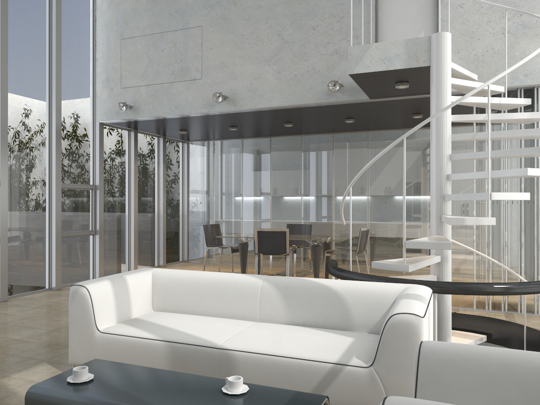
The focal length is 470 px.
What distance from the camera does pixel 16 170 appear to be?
6562mm

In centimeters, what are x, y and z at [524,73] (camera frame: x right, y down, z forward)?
(300, -152, 550)

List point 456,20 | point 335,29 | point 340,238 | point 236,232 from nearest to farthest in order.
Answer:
1. point 456,20
2. point 335,29
3. point 340,238
4. point 236,232

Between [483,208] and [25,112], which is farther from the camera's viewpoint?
[25,112]

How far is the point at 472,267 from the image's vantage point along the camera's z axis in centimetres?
822

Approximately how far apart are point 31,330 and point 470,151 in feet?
23.8

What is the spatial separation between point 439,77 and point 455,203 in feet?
14.0

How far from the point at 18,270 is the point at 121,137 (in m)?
3.04

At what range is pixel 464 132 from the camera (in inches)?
326

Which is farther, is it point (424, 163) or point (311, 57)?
point (424, 163)

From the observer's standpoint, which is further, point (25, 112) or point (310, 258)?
point (310, 258)

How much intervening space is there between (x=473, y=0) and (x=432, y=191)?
2.71 m

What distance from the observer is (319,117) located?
296 inches

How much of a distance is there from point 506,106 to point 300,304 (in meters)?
3.19

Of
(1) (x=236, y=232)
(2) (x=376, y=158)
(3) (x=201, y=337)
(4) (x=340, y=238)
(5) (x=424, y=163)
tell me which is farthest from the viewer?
(1) (x=236, y=232)

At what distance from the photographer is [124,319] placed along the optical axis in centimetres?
375

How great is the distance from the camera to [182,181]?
10.5 metres

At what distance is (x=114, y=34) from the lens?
7.79 m

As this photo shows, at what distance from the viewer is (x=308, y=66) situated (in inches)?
256

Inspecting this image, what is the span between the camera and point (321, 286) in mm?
3585

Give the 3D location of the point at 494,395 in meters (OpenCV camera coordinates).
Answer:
(0.89, 0.76, 1.85)

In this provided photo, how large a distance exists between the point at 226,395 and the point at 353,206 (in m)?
7.09

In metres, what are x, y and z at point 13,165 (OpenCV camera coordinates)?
(-3.58, -0.52, 6.53)
